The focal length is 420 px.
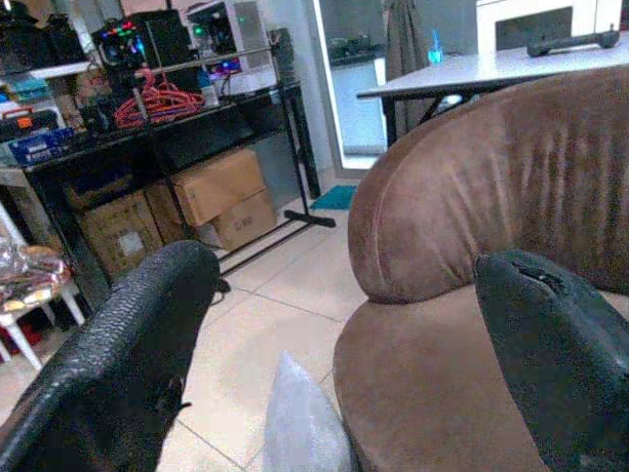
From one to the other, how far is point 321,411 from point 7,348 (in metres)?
1.52

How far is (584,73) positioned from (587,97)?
3.01 inches

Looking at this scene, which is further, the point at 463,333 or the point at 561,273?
the point at 463,333

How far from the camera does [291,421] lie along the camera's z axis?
63.3 centimetres

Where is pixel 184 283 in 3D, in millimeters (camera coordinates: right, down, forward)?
(-25, 9, 81)

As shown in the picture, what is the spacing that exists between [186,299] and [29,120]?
2.03m

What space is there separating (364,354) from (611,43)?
986 millimetres

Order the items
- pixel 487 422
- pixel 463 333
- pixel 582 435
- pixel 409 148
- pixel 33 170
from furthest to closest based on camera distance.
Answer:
pixel 33 170, pixel 409 148, pixel 463 333, pixel 487 422, pixel 582 435

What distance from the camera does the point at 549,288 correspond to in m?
0.07

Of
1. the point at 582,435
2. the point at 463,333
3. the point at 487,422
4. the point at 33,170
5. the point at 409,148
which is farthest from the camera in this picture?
the point at 33,170

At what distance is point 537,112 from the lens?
2.531 feet

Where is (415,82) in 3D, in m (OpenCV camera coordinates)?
(0.276, -0.420, 1.148)

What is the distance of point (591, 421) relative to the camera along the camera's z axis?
6.5cm

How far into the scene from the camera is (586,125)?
722mm

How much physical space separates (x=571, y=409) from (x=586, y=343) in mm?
13

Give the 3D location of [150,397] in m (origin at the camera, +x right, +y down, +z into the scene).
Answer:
(-0.027, 0.026, 0.068)

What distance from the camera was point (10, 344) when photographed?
5.226ft

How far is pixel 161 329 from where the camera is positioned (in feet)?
0.23

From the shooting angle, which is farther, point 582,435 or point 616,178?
point 616,178

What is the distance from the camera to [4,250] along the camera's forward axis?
4.669 feet

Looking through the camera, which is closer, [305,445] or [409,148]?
[305,445]

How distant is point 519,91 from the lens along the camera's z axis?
0.81 meters
